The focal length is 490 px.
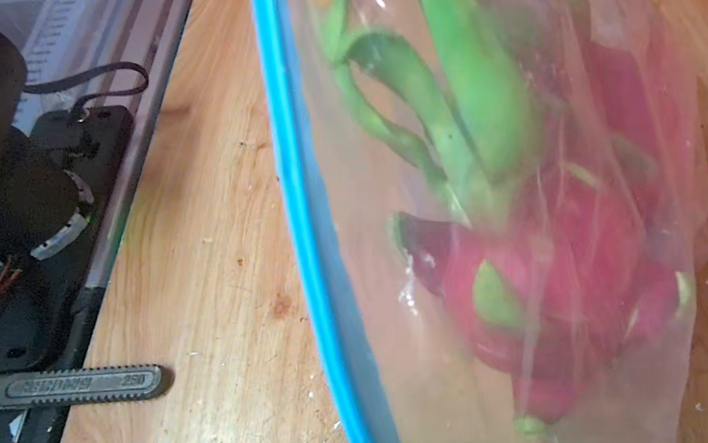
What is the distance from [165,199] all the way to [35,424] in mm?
150

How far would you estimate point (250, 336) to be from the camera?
33.4 cm

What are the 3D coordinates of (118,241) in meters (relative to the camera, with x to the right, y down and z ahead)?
(-0.160, 0.013, 0.400)

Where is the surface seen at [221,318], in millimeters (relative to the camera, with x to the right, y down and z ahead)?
(-80, 58, 345)

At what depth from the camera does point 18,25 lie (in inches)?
21.74

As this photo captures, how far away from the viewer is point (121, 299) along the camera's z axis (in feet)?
1.210

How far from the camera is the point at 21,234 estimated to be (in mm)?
371

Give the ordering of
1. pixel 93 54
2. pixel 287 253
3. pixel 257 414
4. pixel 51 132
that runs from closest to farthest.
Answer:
pixel 257 414, pixel 287 253, pixel 51 132, pixel 93 54

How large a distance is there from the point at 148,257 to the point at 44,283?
61mm

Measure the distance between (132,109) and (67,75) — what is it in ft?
0.268

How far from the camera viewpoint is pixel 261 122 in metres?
0.430

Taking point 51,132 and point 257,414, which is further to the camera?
point 51,132

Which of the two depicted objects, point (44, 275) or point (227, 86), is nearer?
point (44, 275)

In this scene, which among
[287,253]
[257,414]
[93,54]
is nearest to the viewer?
[257,414]

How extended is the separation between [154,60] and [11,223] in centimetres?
19.2

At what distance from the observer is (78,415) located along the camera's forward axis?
1.094 ft

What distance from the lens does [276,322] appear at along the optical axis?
33.5cm

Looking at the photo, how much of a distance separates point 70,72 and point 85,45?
0.033 m

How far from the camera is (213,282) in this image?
0.361m

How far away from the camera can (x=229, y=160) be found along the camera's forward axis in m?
0.415

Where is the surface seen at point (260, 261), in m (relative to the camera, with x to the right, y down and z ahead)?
(-0.060, 0.025, 0.361)

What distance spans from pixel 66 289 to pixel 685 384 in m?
0.396

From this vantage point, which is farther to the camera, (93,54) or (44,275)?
(93,54)
